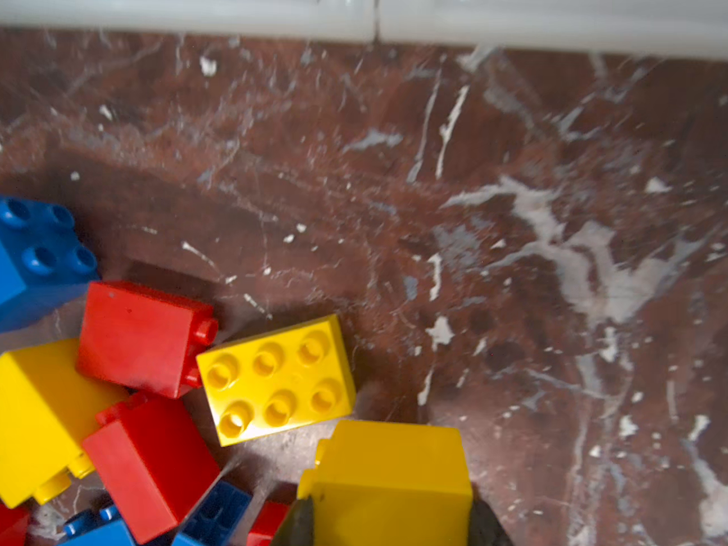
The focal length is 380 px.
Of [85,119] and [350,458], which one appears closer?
[350,458]

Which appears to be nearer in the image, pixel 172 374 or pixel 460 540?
pixel 460 540

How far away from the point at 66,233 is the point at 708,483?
0.875 ft

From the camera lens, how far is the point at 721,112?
5.33 inches

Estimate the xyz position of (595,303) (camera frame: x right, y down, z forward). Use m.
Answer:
(0.090, 0.011, 0.141)

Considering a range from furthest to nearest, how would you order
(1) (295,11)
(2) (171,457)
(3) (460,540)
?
(2) (171,457), (1) (295,11), (3) (460,540)

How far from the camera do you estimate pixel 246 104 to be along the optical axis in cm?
14.9

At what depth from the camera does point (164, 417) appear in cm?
14.1

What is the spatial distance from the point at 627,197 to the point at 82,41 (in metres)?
0.210

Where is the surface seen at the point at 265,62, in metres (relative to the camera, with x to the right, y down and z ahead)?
(-0.036, -0.072, 0.148)

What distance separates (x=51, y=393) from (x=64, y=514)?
73 millimetres

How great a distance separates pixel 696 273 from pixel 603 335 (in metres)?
0.041

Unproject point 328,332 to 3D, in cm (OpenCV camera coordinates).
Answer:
(-1.2, 1.9, 13.0)

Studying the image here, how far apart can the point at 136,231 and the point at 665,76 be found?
206 millimetres

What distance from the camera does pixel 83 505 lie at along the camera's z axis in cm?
16.3

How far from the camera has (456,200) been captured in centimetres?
14.4

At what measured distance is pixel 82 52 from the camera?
0.504ft

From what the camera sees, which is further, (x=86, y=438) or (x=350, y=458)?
(x=86, y=438)

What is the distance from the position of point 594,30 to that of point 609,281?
0.263 feet

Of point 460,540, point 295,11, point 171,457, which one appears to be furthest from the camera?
point 171,457

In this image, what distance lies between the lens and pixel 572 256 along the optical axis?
14.1 centimetres

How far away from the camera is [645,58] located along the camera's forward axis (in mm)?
137

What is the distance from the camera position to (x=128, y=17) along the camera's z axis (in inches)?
4.75
